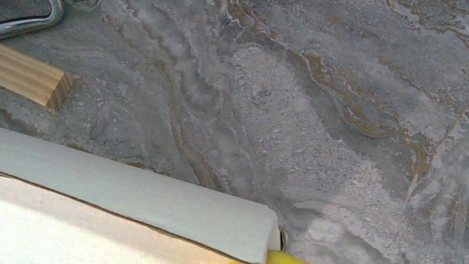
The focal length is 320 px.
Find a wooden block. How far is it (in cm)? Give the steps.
Pixel: (26, 75)
Endpoints: (22, 95), (38, 59)
Apparent span = √((38 - 22)² + (95 - 59)²) = 39 px
Real span ≈ 2.9 cm
Distance from the camera = focal length · real span / apparent span = 320 · 2.9 / 39 = 23.8 cm
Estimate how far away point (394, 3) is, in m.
0.246
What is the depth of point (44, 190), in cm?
9.4
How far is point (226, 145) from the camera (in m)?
0.234
